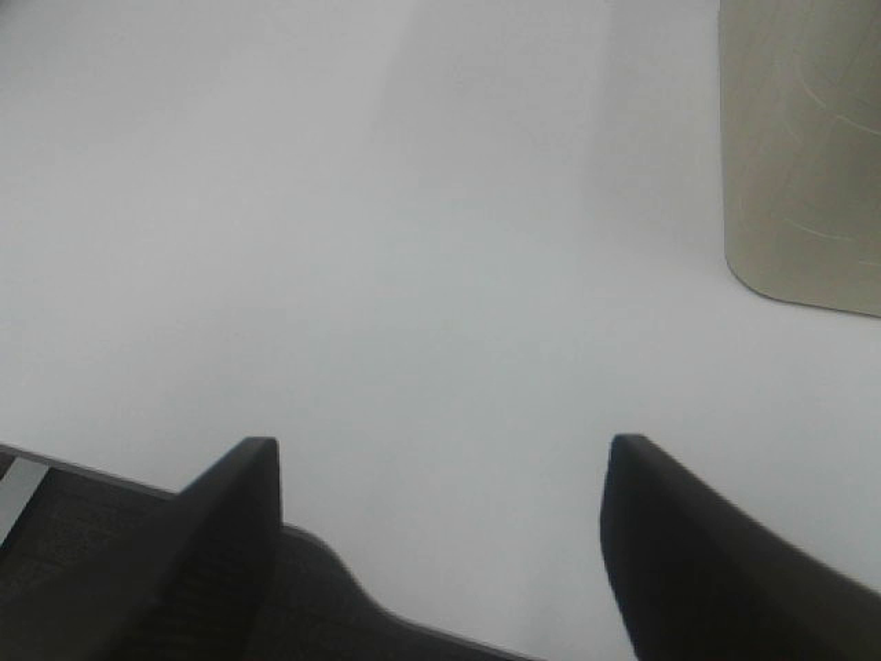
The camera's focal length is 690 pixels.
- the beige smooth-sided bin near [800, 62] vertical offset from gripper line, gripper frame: up by 64 millimetres
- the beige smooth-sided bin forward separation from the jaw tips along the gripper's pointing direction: 202 millimetres
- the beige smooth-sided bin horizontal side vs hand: right
